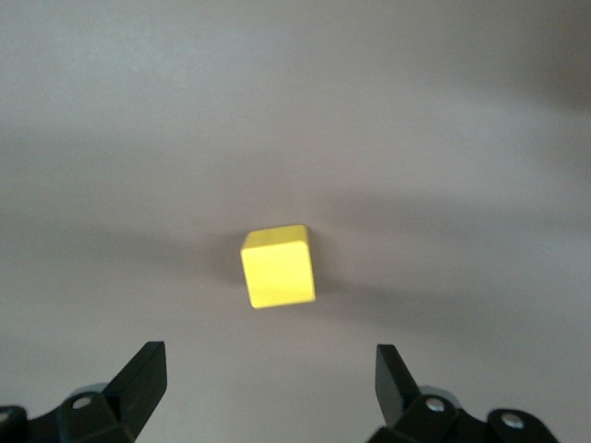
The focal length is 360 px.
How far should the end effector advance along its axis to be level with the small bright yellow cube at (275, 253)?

about 4.2 inches

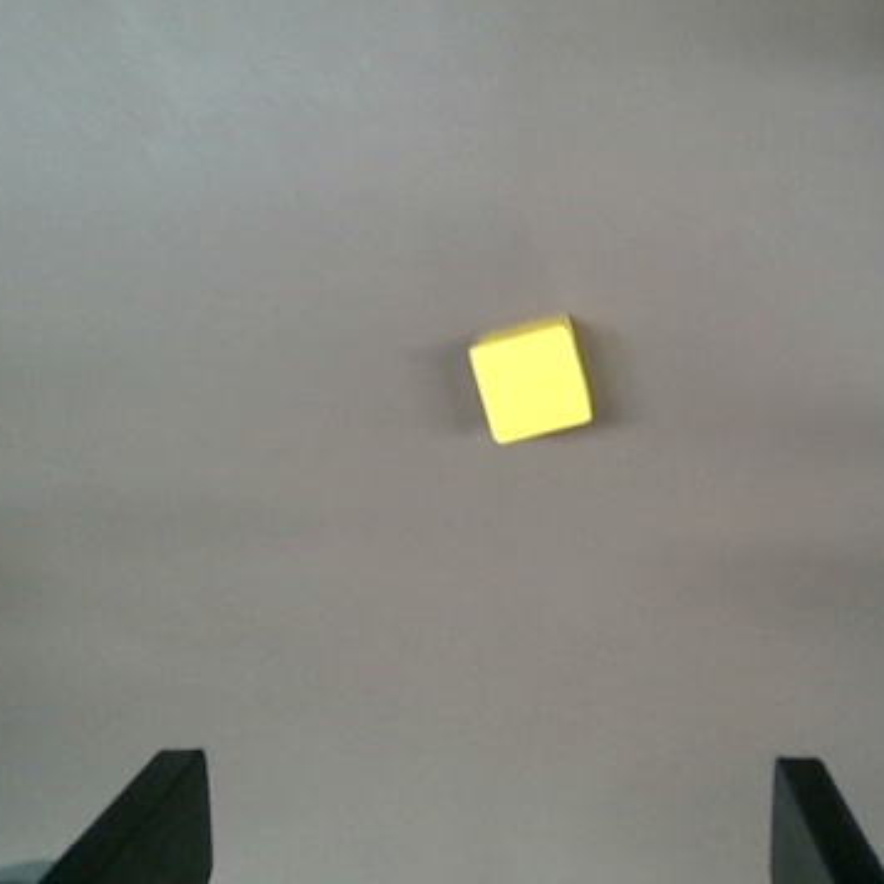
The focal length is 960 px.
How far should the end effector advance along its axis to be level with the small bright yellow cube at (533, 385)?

about 12.3 inches

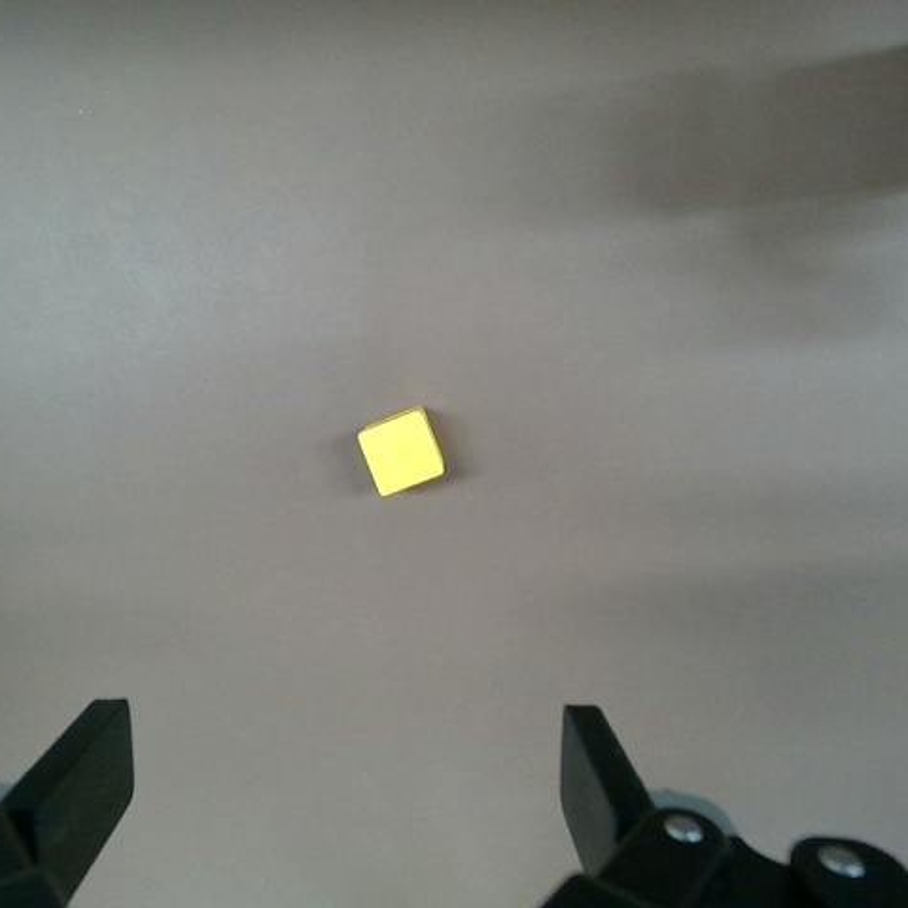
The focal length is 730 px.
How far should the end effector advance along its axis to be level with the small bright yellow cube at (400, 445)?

about 14.5 inches

